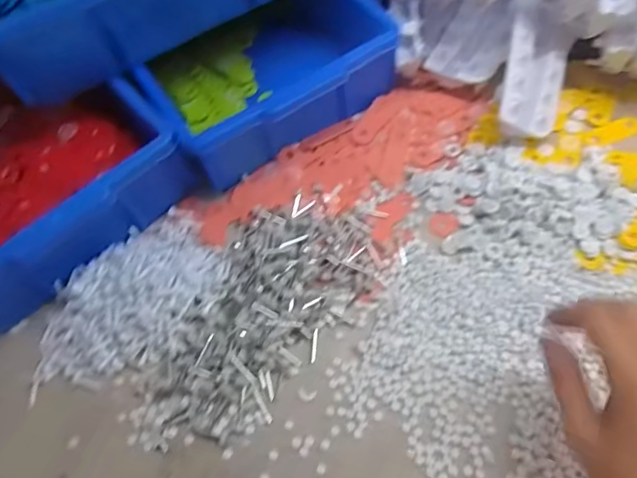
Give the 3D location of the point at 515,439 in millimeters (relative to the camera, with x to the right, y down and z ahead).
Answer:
(153, 152, 406)

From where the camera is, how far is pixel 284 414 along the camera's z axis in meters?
0.439

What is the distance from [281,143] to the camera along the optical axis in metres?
0.539

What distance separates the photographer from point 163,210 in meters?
0.534

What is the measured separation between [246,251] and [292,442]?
0.547 feet

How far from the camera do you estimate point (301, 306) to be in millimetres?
467

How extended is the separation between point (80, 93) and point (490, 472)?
0.504 meters

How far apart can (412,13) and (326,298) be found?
0.314m

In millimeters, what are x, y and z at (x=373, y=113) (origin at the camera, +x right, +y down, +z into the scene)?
(62, -139, 556)

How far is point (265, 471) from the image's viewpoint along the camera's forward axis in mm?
421

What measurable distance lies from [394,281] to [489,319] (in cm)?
8.8

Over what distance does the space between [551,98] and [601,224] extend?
5.57 inches

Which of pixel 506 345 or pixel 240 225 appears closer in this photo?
pixel 506 345

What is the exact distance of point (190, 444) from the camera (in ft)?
1.437

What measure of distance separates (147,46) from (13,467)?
381mm

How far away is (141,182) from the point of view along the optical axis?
1.572 ft

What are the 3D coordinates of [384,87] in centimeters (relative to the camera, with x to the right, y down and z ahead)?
(7.4, -16.9, 55.7)

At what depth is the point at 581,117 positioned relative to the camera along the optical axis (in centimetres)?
53.0

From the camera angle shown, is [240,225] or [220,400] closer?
[220,400]

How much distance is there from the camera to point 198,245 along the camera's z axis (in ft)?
1.684

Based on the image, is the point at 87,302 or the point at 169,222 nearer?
the point at 87,302
